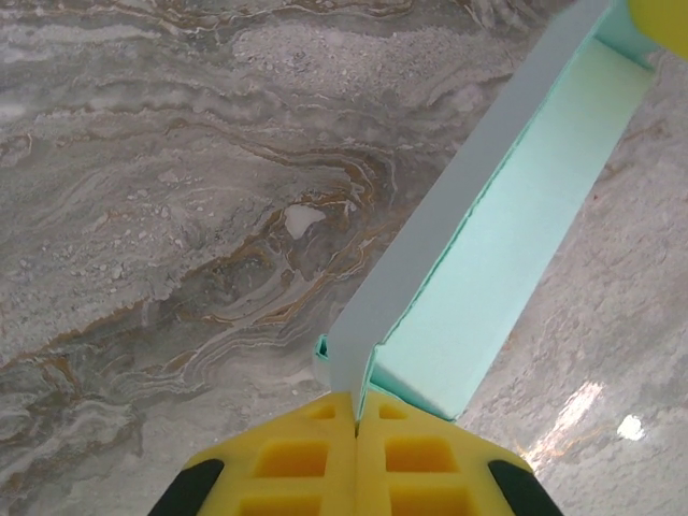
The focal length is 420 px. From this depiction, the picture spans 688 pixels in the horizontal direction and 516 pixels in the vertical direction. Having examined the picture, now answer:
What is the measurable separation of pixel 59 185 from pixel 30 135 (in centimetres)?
3.6

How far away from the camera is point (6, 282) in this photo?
0.669 ft

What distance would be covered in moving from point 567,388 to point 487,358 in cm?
13.4

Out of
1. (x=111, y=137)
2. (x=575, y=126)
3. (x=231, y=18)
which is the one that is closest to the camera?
(x=575, y=126)

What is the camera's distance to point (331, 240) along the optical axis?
0.228m

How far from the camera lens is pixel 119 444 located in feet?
0.616

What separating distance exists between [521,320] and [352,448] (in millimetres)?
183

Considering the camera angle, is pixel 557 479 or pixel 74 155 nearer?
pixel 557 479

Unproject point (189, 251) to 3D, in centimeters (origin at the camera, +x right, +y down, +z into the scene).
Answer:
(-8.3, -0.4, 21.8)

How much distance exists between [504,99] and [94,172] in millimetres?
208

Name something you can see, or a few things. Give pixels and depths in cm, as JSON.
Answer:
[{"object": "paper box", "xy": [505, 237], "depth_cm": 12.3}]

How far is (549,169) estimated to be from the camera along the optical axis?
132 millimetres

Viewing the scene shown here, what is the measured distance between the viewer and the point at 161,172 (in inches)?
9.03

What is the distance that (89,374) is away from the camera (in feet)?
0.641

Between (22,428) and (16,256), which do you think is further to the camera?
(16,256)

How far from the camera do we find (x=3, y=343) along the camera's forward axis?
0.195m

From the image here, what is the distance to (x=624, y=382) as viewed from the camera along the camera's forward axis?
0.721ft

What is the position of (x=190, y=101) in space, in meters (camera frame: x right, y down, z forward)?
(-0.092, -0.092, 0.245)
